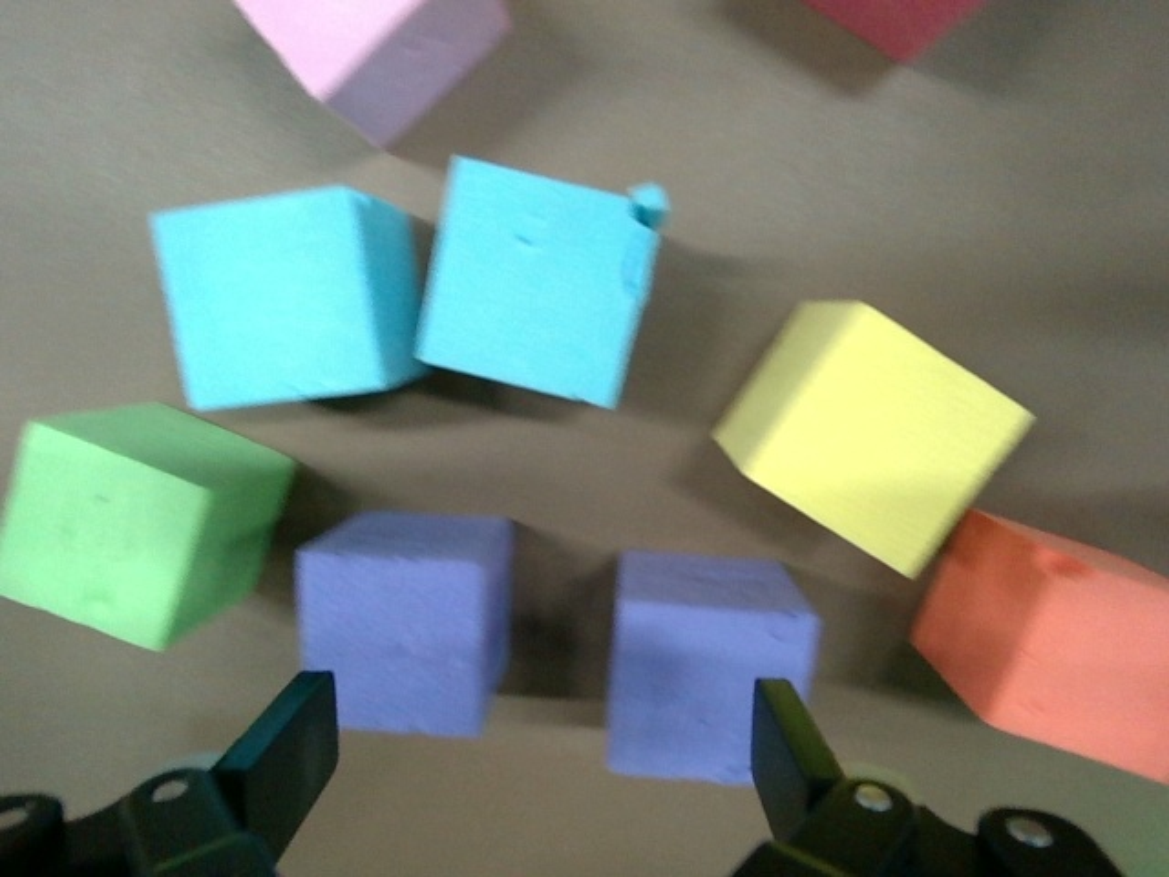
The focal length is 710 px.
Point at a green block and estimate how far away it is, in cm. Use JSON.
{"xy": [143, 510], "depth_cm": 22.2}
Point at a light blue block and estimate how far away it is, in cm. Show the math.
Location: (541, 265)
Edge pixels: (436, 256), (645, 299)
Apparent span = √((645 − 436)² + (299 − 256)²) = 213 px
Physical span ≈ 6.1 cm
Distance = focal length × physical span / apparent span = 710 × 6.1 / 213 = 20.3 cm
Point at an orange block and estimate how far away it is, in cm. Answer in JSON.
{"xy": [1045, 629], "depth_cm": 21.6}
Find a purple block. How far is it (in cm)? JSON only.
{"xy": [404, 594], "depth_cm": 22.1}
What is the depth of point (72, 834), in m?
0.101
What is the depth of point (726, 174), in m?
0.251
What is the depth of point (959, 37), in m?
0.241
